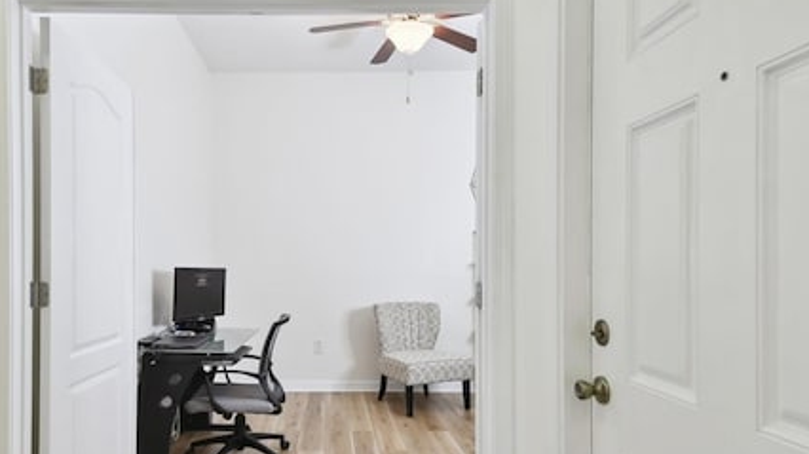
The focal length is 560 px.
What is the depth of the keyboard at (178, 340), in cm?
336.5
